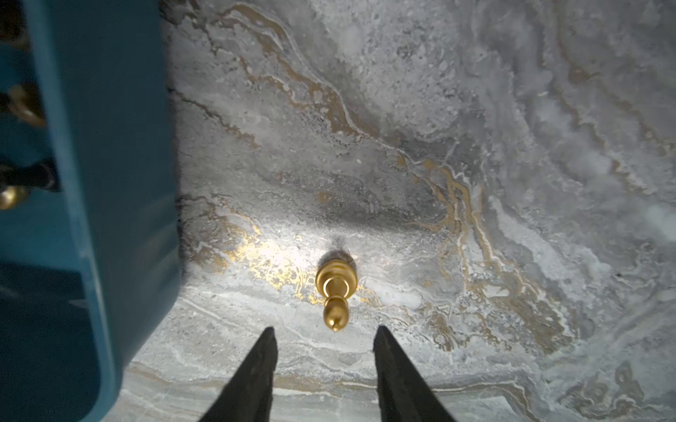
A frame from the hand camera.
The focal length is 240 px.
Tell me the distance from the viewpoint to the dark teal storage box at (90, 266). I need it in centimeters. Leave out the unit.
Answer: 7.9
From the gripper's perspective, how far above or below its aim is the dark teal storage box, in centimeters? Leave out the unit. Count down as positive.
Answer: -3.6
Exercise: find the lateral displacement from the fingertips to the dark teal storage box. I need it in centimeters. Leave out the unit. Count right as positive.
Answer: -8.0
